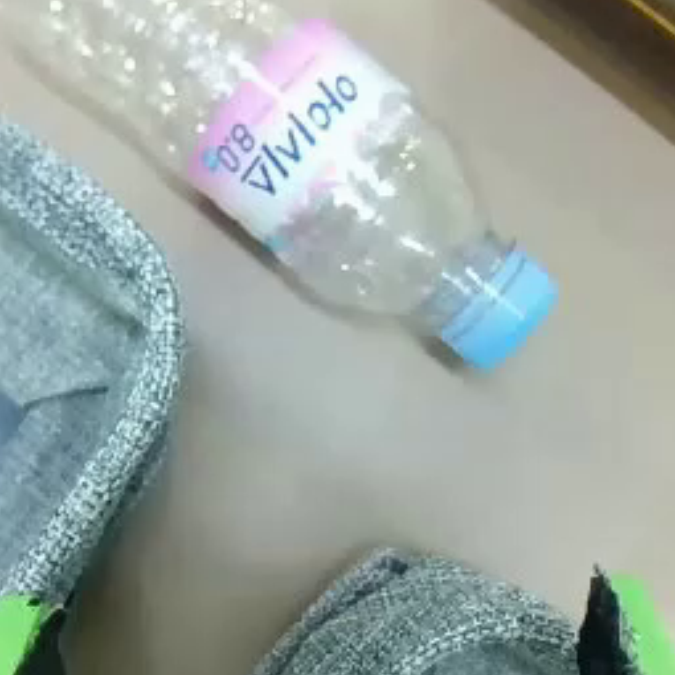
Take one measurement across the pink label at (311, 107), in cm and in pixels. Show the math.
Physical size: about 5.6 cm
Edges: (224, 208), (362, 51)
Size in pixels = sqrt((362 - 224)^2 + (208 - 51)^2) = 209 px
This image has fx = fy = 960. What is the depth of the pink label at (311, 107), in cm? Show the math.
Distance from the camera = focal length * physical size / size in pixels = 960 * 5.6 / 209 = 25.7 cm
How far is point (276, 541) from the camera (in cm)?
26.1
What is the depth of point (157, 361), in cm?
16.4
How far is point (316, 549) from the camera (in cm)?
26.2
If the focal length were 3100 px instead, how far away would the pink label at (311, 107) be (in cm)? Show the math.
Distance from the camera = focal length * physical size / size in pixels = 3100 * 5.6 / 209 = 83.1 cm
